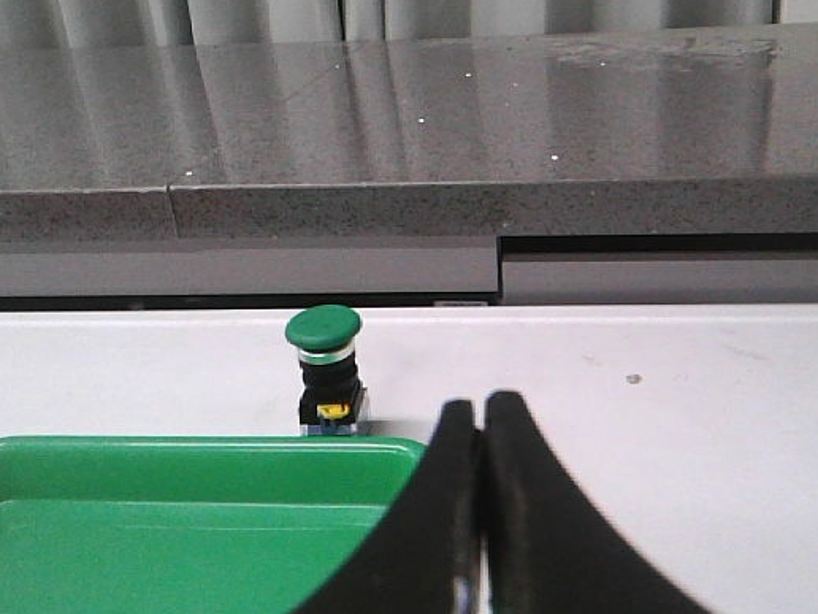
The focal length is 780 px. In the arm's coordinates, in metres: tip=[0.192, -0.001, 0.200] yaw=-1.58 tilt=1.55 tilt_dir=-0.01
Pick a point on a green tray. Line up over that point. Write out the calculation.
Green tray: at (108, 537)
Where the gripper would land: below the picture
Gap right in the picture ~ -0.186 m
Gap up in the picture ~ 0.198 m
Picture right, in the arm's axes = (cos(yaw), sin(yaw)) = (cos(-1.58), sin(-1.58)) = (-0.009, -1.000)
Picture up, in the arm's axes = (-sin(yaw), cos(yaw)) = (1.000, -0.009)
Move = gap right * picture right + gap up * picture up = -0.186 * (-0.009, -1.000) + 0.198 * (1.000, -0.009) = (0.200, 0.184) m
New position = tip + move = (0.192, -0.001) + (0.200, 0.184) = (0.392, 0.183) m
Distance to move = sqrt(0.200**2 + 0.184**2) = 0.272 m
Already lined up (within 0.02 m)? 0.272 >= 0.02, so no
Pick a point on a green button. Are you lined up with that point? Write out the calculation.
Green button: at (324, 327)
Where the gripper would land: below the picture
Gap right in the picture ~ -0.085 m
Gap up in the picture ~ 0.252 m
Picture right, in the arm's axes = (cos(yaw), sin(yaw)) = (cos(-1.58), sin(-1.58)) = (-0.009, -1.000)
Picture up, in the arm's axes = (-sin(yaw), cos(yaw)) = (1.000, -0.009)
Move = gap right * picture right + gap up * picture up = -0.085 * (-0.009, -1.000) + 0.252 * (1.000, -0.009) = (0.253, 0.083) m
New position = tip + move = (0.192, -0.001) + (0.253, 0.083) = (0.445, 0.082) m
Distance to move = sqrt(0.253**2 + 0.083**2) = 0.266 m
Lined up (within 0.02 m)? 0.266 >= 0.02, so no
